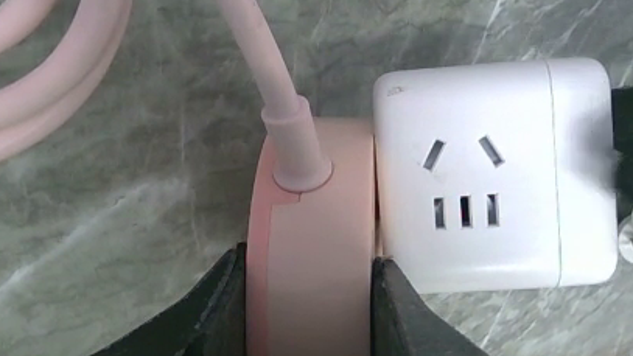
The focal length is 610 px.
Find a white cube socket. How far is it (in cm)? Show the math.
Location: (493, 153)
Edge pixels: (489, 66), (502, 288)
Apparent size = sqrt((502 - 489)**2 + (288 - 66)**2) = 222 px
Actual size ~ 5.4 cm
Distance from the camera = focal length * actual size / apparent size = 610 * 5.4 / 222 = 14.8 cm
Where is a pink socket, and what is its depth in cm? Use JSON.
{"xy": [310, 240], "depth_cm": 13.5}
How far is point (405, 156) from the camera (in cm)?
14.6
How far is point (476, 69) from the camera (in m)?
0.148
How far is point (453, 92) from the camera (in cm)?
14.5
